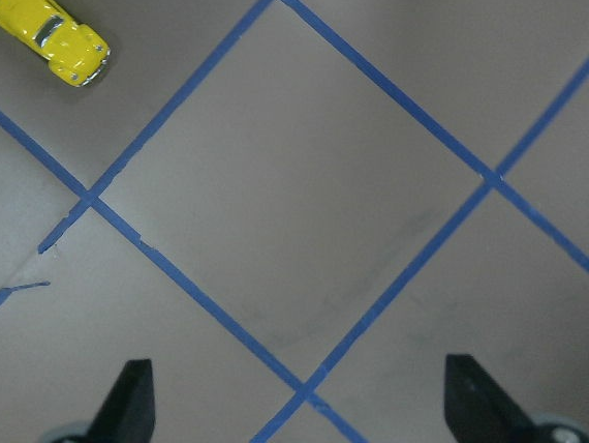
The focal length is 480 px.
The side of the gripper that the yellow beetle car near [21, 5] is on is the left.
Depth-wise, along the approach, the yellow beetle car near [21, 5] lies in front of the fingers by 24 centimetres.
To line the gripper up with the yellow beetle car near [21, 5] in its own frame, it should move 20 centimetres left and 18 centimetres up.
